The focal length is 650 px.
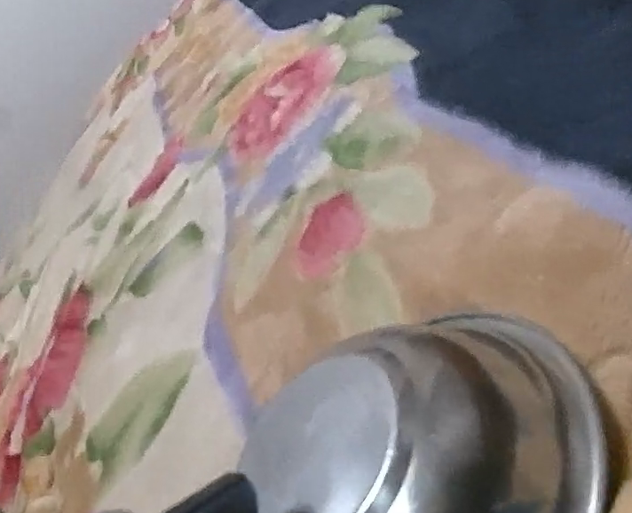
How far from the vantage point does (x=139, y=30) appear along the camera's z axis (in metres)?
1.75

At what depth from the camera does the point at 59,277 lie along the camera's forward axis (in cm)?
64.7

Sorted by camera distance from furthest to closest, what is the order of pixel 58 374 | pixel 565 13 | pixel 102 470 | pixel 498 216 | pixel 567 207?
1. pixel 58 374
2. pixel 102 470
3. pixel 565 13
4. pixel 498 216
5. pixel 567 207

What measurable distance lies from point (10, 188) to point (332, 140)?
5.725 ft

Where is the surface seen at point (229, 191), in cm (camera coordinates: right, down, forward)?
(-5.8, -4.3, 43.2)

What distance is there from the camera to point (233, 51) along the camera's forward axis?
651 mm

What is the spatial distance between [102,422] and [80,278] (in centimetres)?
23.3

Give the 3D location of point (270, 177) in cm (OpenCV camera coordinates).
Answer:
(-2.9, -4.8, 39.8)

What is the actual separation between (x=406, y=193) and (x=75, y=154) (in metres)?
0.86

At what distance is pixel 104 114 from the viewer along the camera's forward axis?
99.6 cm

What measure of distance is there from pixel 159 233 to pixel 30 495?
0.21 m

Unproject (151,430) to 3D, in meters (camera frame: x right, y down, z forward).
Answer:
(-0.090, 0.088, 0.334)

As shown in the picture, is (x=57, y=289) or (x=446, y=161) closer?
(x=446, y=161)

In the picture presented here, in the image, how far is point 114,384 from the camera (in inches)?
15.84

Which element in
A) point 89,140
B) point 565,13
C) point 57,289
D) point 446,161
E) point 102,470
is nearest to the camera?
point 446,161

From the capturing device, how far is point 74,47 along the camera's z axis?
1.72 meters

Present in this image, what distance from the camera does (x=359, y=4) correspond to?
1.662 ft

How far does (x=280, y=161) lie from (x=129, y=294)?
0.508ft

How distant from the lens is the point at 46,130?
1.80m

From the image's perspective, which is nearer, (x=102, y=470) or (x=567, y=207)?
(x=567, y=207)

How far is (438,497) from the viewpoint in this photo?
0.12 meters

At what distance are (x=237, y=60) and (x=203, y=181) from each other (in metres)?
0.19

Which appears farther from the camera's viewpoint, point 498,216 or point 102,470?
point 102,470
